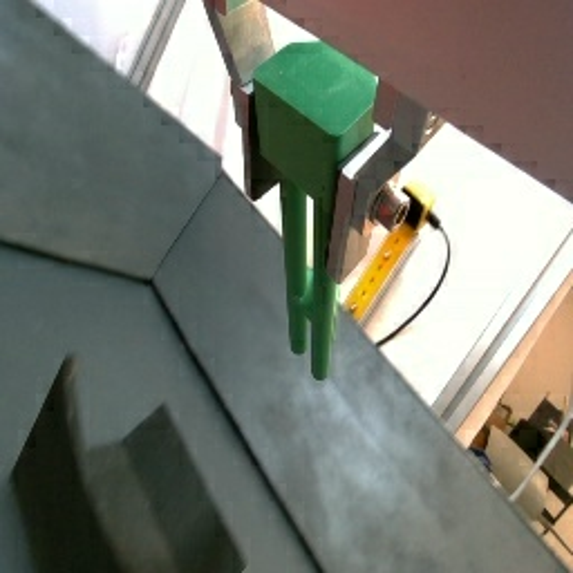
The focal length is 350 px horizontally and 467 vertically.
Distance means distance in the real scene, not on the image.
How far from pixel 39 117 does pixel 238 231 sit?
281 millimetres

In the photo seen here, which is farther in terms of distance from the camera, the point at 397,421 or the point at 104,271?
the point at 104,271

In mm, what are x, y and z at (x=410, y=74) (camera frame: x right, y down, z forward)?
(29, -35, 76)

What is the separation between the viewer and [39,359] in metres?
0.294

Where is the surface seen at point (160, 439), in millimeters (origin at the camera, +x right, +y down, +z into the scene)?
(-98, 93, 286)

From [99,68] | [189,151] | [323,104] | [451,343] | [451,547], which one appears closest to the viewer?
[323,104]

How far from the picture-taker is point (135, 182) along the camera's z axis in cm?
48.8

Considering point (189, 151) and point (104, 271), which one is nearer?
point (104, 271)

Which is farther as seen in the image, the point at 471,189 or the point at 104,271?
the point at 471,189

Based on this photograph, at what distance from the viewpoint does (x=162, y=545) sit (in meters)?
0.248

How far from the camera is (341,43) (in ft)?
0.273

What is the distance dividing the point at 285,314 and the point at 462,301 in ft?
0.870

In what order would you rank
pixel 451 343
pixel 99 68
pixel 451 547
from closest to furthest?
pixel 451 547
pixel 99 68
pixel 451 343

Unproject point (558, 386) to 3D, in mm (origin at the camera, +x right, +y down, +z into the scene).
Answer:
(3187, 834, 3968)

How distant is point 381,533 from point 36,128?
19.41 inches

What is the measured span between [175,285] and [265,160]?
1.274ft

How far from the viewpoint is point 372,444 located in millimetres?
407

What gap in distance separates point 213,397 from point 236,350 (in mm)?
53

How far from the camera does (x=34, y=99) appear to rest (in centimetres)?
37.9

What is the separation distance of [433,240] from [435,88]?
53.5cm

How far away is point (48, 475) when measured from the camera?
20.2 cm

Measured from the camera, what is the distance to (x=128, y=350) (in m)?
0.383

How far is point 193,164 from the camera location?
0.588 meters
